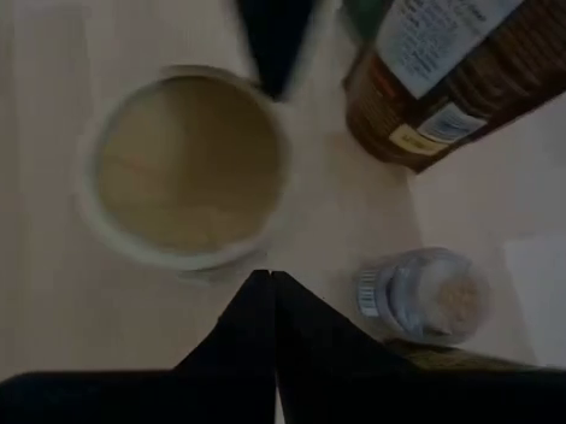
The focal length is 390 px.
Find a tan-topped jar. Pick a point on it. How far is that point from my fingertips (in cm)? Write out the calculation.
Where the fingertips would meet: at (275, 289), depth ≈ 11.0 cm
Tan-topped jar: at (186, 163), depth ≈ 10.8 cm
Forward = object depth - fingertip depth = 10.8 - 11.0 = -0.2 cm
Right of the fingertips ≈ -2.5 cm
Down from the fingertips ≈ -3.5 cm
Straight-line distance = √(forward² + right² + down²) = √((-0.2)² + (-2.5)² + (-3.5)²) = 4.3 cm
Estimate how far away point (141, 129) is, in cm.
10.8
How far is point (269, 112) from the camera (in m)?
0.10
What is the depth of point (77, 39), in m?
0.23
